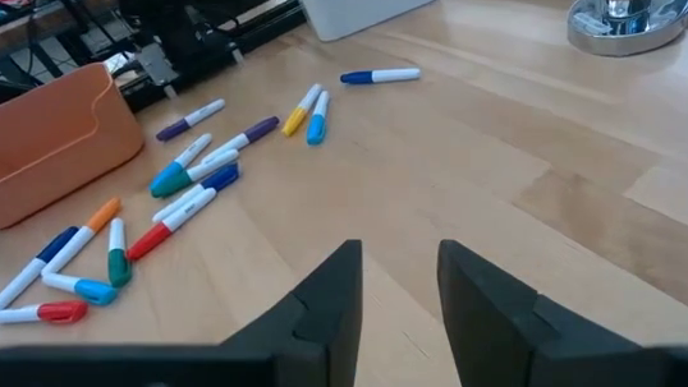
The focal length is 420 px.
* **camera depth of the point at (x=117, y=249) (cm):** 34.4
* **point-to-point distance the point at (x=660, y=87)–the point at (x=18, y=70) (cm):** 183.7
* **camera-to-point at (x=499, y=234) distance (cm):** 25.6
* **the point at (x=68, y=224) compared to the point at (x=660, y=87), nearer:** point at (x=660, y=87)
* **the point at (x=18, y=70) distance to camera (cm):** 149.4
